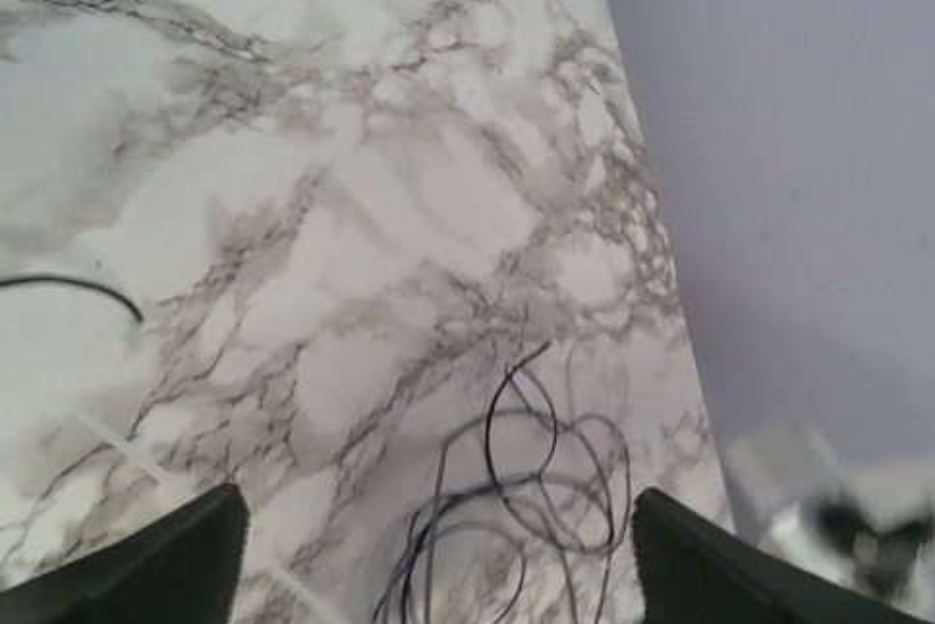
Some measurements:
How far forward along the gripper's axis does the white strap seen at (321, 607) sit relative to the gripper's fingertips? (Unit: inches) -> 2.2 inches
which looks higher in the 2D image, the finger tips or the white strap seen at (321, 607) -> the finger tips
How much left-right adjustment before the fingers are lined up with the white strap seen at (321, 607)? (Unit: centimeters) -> 4.7 centimeters left
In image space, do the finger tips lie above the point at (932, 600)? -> yes
